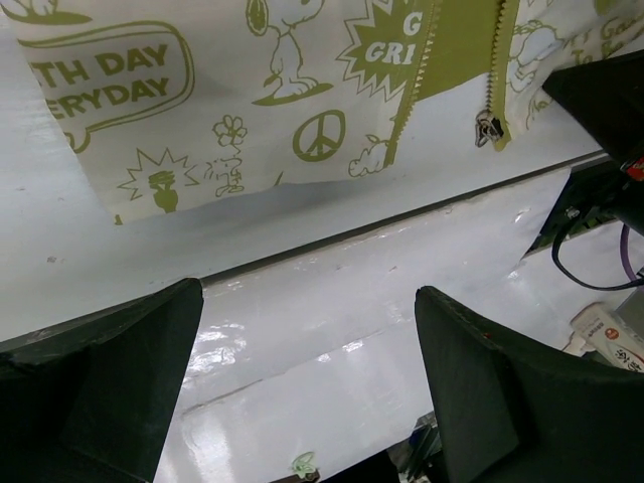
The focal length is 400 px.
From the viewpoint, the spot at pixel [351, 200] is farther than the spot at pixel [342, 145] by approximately 0.038 meters.
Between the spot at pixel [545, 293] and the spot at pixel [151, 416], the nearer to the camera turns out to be the spot at pixel [151, 416].
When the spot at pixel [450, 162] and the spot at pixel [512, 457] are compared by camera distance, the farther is the spot at pixel [450, 162].
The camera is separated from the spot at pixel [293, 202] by 0.227 meters.
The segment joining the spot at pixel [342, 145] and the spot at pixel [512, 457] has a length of 0.166 meters.
